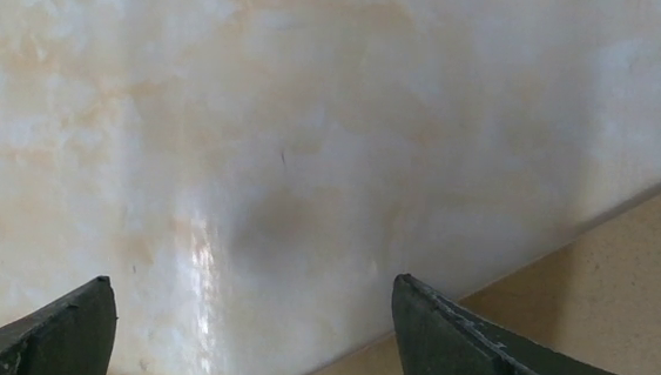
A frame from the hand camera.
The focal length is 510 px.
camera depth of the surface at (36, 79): 18.6 centimetres
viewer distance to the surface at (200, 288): 17.2 centimetres
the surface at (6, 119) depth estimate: 19.3 centimetres
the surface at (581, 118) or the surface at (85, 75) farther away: The surface at (85, 75)
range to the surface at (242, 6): 16.0 centimetres
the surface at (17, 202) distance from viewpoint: 19.5 centimetres
